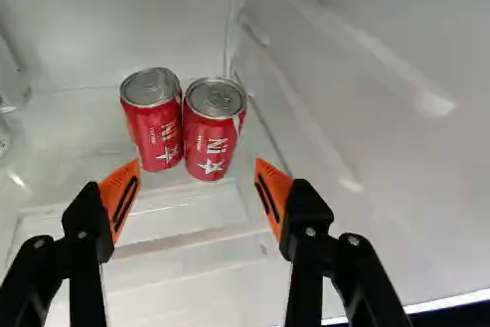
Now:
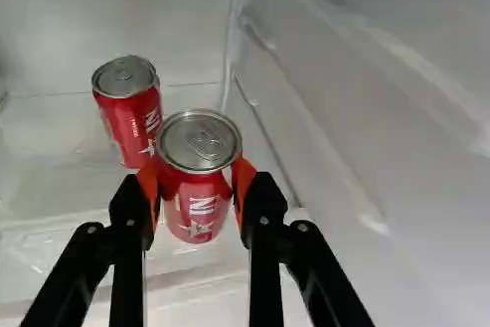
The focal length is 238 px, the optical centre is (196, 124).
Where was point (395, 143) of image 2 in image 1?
[362, 114]
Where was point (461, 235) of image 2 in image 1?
[413, 182]
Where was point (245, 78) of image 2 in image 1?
[244, 71]
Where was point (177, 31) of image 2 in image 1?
[181, 30]
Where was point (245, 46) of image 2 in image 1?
[244, 42]
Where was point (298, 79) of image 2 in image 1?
[288, 68]
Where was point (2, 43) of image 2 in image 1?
[26, 43]
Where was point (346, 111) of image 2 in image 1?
[326, 92]
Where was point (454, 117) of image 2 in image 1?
[402, 87]
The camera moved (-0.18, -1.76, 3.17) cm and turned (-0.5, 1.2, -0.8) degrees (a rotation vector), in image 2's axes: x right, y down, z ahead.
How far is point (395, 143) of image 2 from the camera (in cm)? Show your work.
In image 1: (362, 114)
Lens distortion: small
Corrected for the turn = (362, 114) rotated by (0.5, -1.2, 0.8) degrees = (355, 114)
Shift in x = 355 - 395 = -40 px
Pixels from centre = 355 - 196 = 159 px
Depth = (focal length × move right - pixels from centre × move ahead) / shift = (238 × (-0.18) - 159 × 3.17) / (-40) = (-42.84 - 504.03) / (-40) = -546.87 / (-40) = 13.7 cm
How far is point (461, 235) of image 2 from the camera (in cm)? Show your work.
In image 1: (413, 182)
Lens distortion: too large to triangulate
Depth ≈ 10.7 cm
